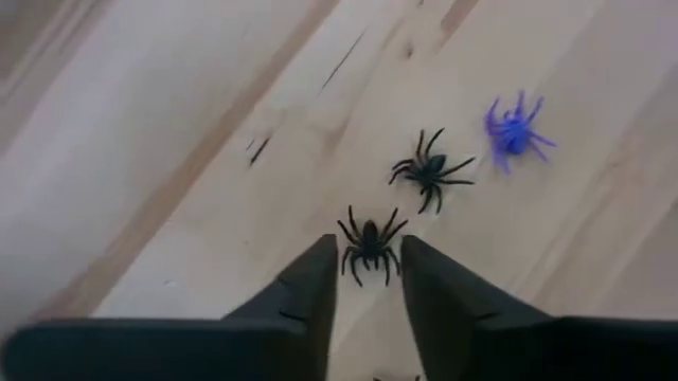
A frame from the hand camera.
1. Would you say the black spider located at <370, 242> is less than 1 centimetre from the gripper's fingertips? Yes or no?
No.
